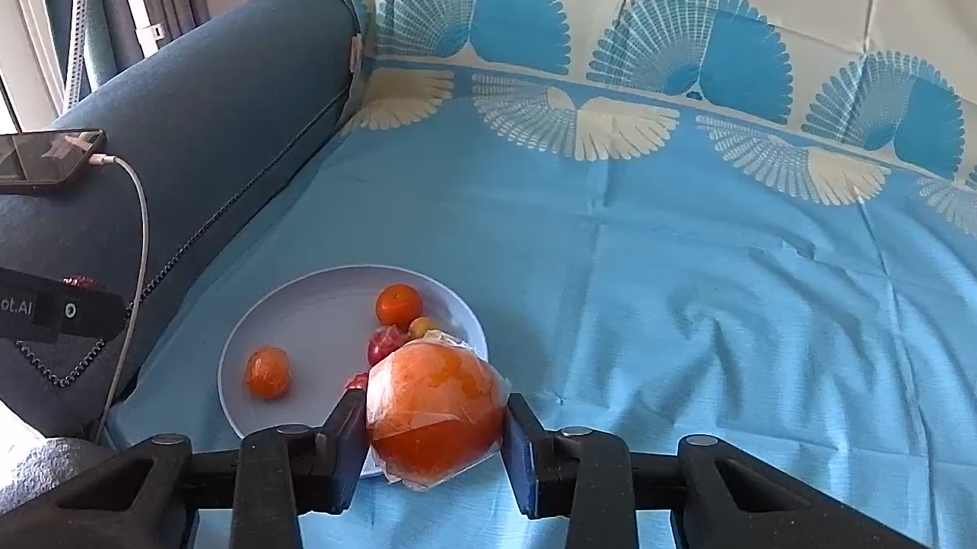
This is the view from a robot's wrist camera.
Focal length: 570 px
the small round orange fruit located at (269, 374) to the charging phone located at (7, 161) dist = 30.2 cm
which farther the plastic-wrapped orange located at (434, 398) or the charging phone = the charging phone
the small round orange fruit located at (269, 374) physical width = 3.5 cm
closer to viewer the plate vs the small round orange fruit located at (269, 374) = the small round orange fruit
